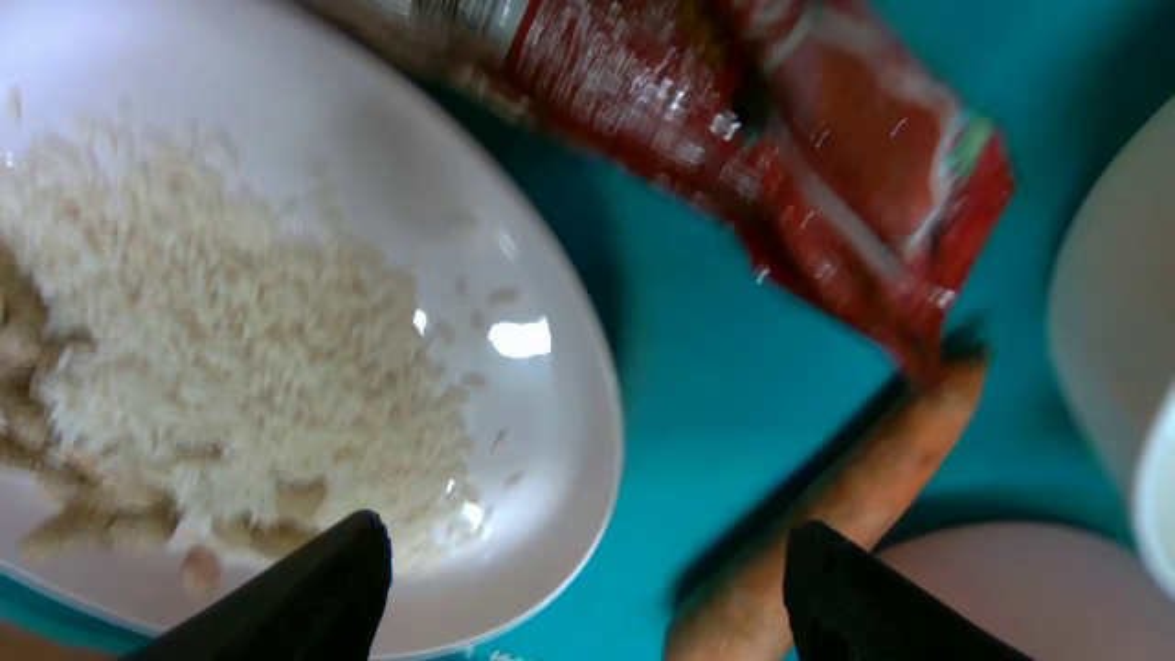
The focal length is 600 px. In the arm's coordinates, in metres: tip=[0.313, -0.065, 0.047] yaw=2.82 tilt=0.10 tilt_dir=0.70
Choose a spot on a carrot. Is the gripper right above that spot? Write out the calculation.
Carrot: pixel (731, 621)
Where the gripper would land: (596, 383)
Gap right in the picture ≈ 0.038 m
Gap up in the picture ≈ -0.066 m
Picture right, in the arm's axes = (cos(yaw), sin(yaw)) = (cos(2.82), sin(2.82)) = (-0.949, 0.316)
Picture up, in the arm's axes = (-sin(yaw), cos(yaw)) = (-0.316, -0.949)
Move = gap right × picture right + gap up × picture up = 0.038 × (-0.949, 0.316) + (-0.066) × (-0.316, -0.949) = (-0.015, 0.075) m
New position = tip + move = (0.313, -0.065) + (-0.015, 0.075) = (0.298, 0.010) m
Length of the move = √((-0.015)² + 0.075²) = 0.076 m
Lined up (within 0.02 m)? 0.076 ≥ 0.02, so no
